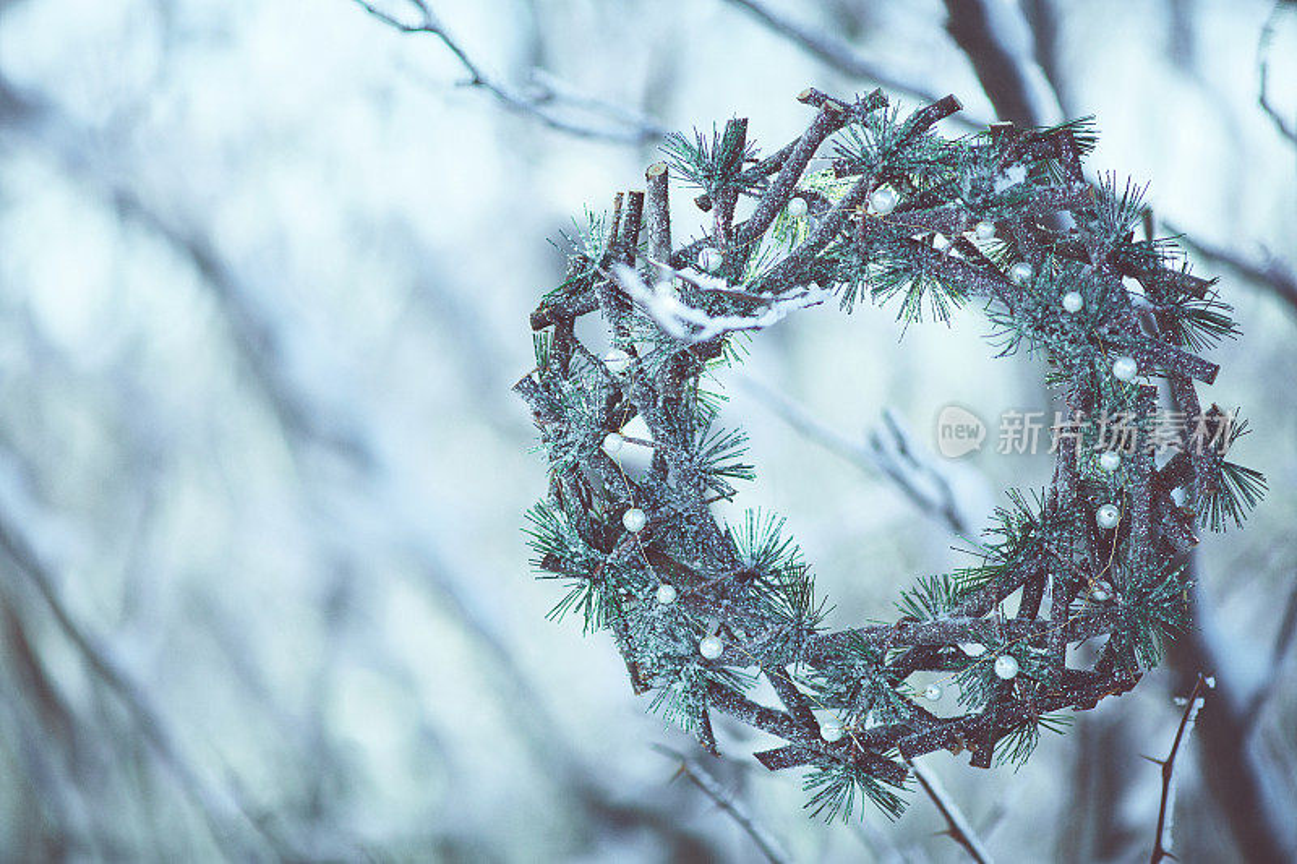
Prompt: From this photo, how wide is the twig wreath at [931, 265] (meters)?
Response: Best guess: 0.304 meters.

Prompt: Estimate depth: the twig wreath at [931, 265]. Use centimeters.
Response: Somewhere near 49.3 centimeters.

